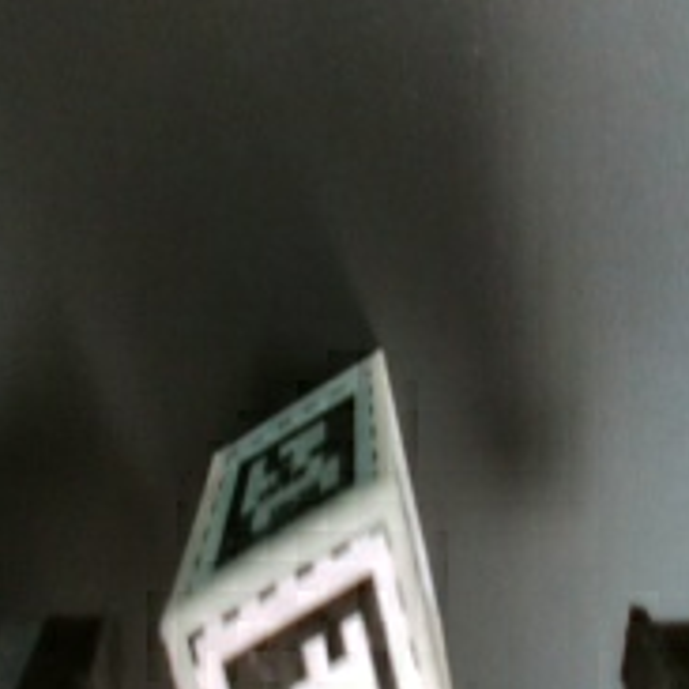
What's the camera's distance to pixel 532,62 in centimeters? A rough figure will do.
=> about 9 cm
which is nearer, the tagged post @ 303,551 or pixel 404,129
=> the tagged post @ 303,551
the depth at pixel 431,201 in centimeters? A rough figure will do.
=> about 9 cm
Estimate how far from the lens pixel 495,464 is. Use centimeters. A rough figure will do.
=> about 10 cm
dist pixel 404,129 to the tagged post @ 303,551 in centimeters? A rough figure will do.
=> about 4 cm
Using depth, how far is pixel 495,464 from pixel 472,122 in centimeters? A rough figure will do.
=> about 3 cm
